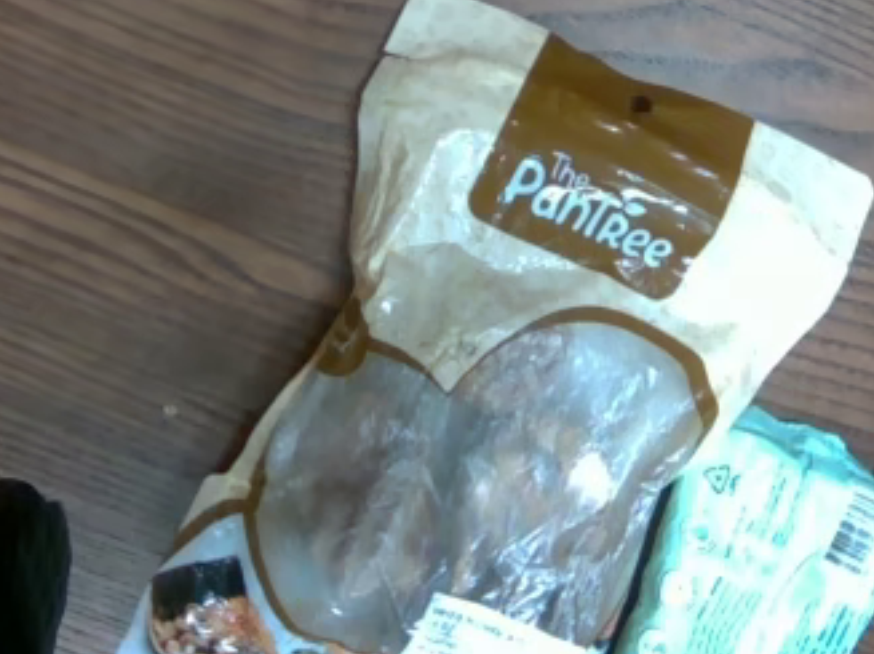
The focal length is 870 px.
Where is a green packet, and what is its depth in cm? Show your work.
Position in the image: (768, 572)
Edge pixels: (649, 542), (868, 628)
Size in pixels = √((868 - 649)² + (628 - 542)²) = 235 px
True size ≈ 7.4 cm
Distance from the camera = focal length · true size / size in pixels = 870 · 7.4 / 235 = 27.4 cm
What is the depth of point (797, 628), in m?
0.270
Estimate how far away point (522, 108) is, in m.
0.251
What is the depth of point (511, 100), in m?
0.252
